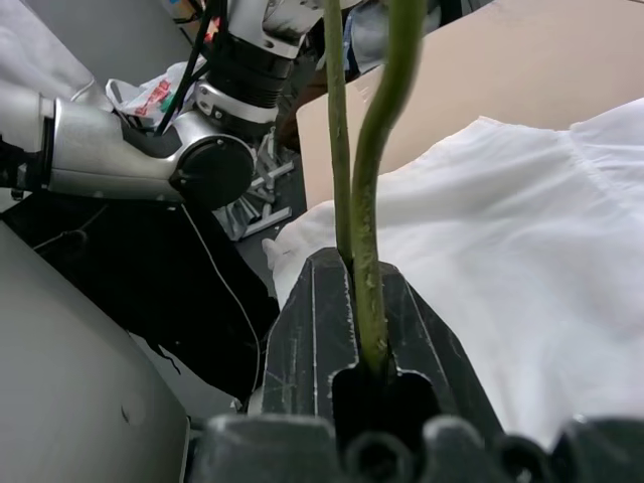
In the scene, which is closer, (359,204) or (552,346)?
(359,204)

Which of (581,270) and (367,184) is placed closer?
(367,184)

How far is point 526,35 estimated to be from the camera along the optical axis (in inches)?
18.39

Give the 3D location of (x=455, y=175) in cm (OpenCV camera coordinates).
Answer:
(12.1, -5.7, 34.7)

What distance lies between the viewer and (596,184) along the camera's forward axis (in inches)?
10.42

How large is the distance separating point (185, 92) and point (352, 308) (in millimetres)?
293

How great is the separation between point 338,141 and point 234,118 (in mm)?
241

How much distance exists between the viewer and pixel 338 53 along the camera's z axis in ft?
0.282

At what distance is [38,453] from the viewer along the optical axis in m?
0.187

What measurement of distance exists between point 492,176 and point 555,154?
47 mm

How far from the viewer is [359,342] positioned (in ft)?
0.202

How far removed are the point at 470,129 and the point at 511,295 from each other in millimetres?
202

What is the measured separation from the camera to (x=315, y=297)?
68 mm

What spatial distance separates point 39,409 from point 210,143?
196 mm

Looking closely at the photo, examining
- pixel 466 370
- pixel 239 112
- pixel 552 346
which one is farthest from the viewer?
pixel 239 112

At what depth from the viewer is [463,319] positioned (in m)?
0.250

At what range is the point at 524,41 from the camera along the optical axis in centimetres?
46.0

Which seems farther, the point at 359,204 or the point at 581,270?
the point at 581,270

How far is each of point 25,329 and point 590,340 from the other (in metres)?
0.304

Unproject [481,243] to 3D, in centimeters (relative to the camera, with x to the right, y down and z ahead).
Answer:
(11.7, 0.2, 28.4)

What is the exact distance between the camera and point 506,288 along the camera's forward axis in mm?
250

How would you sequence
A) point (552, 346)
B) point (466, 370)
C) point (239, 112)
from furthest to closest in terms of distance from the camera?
point (239, 112)
point (552, 346)
point (466, 370)

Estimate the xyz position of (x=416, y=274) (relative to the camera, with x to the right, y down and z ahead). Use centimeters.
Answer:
(7.3, 2.5, 29.6)
